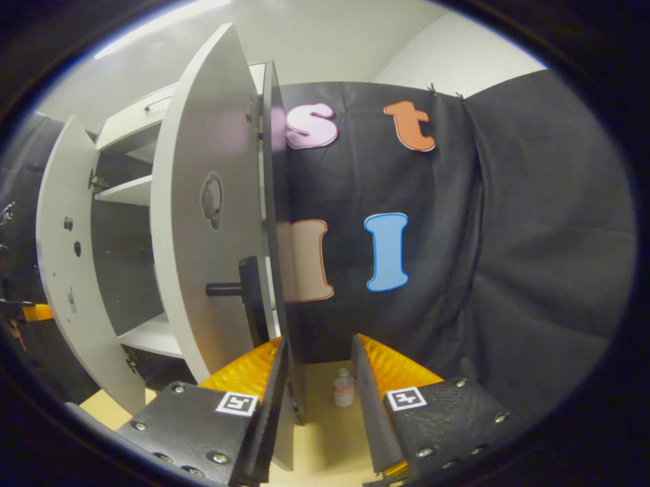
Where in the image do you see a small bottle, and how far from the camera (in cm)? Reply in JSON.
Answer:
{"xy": [343, 387], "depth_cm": 48.3}

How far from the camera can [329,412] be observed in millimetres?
488

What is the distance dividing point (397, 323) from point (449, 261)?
1.165 feet

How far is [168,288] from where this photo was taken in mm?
91

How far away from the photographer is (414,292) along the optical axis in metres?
0.785

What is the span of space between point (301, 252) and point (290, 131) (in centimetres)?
48.1

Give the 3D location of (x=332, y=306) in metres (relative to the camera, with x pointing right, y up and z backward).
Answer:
(0.028, -0.261, -0.767)

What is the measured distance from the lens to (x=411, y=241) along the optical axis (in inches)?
29.55

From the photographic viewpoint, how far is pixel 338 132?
670mm

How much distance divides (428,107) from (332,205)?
0.660m

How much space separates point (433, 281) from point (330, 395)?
623 mm

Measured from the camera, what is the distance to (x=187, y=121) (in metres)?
0.094

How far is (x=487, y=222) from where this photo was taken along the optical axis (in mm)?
695

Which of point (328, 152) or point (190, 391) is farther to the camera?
point (328, 152)

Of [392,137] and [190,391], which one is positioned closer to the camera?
[190,391]

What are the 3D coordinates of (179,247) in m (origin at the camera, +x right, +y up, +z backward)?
(-0.078, -0.002, -0.097)

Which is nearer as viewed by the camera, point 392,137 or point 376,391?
point 376,391
